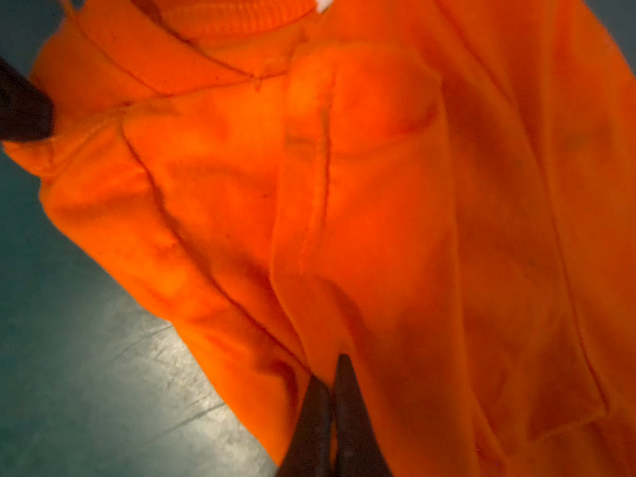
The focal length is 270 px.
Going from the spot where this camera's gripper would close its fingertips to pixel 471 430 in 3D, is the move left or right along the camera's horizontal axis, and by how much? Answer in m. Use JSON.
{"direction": "right", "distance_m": 0.058}

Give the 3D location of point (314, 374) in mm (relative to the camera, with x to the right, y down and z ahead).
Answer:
(-1, 40, 86)

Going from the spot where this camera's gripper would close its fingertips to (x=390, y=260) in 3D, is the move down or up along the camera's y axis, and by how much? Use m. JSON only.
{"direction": "up", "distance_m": 0.038}

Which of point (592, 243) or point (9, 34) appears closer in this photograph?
point (9, 34)

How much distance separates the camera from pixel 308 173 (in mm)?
107

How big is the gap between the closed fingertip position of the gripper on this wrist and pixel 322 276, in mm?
34

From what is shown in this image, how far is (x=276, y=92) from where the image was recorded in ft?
0.345

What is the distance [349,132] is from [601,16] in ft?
0.471

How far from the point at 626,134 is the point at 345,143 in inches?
5.50

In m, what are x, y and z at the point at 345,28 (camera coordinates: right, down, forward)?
(0.011, -0.082, 0.108)

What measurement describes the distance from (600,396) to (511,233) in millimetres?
76

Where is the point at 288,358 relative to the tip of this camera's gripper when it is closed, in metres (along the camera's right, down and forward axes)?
(-0.012, -0.004, 0.007)

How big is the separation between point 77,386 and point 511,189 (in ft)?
0.649

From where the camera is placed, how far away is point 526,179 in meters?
0.117

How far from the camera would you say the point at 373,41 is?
0.358 ft

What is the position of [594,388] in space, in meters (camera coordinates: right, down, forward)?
(0.121, 0.061, 0.117)

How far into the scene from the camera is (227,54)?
4.09 inches

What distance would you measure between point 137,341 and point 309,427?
0.084 metres

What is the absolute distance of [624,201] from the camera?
0.124m

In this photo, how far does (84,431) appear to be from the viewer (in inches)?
4.39

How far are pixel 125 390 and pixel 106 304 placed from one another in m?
0.033

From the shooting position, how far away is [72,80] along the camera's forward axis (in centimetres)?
9.8

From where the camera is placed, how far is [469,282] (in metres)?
0.116
